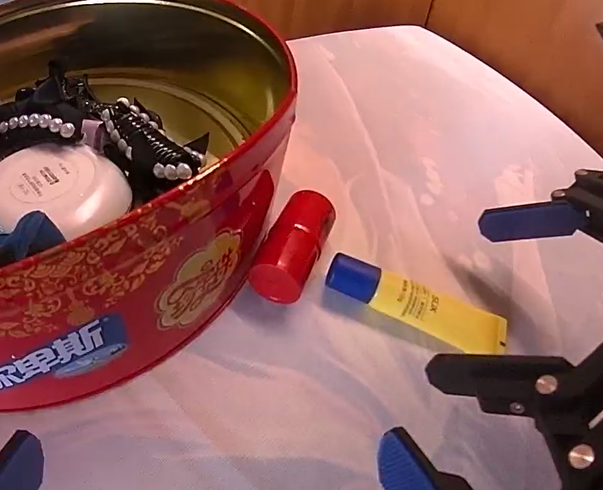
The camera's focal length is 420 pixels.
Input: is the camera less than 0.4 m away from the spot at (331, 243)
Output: Yes.
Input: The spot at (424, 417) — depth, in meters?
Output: That's 0.168 m.
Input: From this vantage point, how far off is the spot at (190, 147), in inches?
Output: That's 8.1 in.
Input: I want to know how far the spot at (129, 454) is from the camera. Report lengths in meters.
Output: That's 0.133 m.
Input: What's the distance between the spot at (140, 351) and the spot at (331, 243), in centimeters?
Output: Looks like 11.4 cm.
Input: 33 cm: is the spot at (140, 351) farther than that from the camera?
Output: No.
